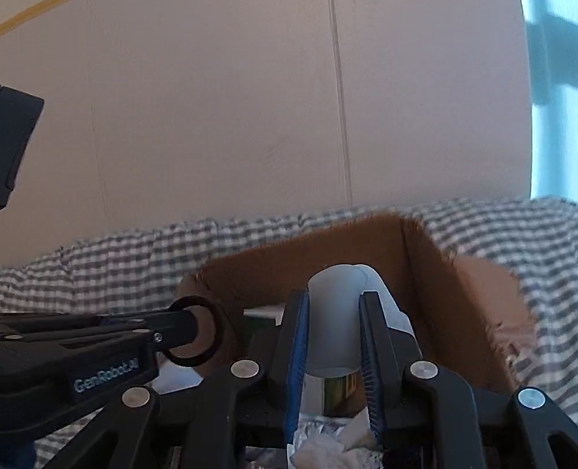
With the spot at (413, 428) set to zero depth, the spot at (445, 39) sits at 37.8 cm.
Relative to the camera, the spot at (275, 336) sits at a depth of 10.1 cm.
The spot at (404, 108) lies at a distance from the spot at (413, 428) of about 50.0 cm.
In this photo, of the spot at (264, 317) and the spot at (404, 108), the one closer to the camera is the spot at (264, 317).
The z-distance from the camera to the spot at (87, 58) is 46.3 cm.
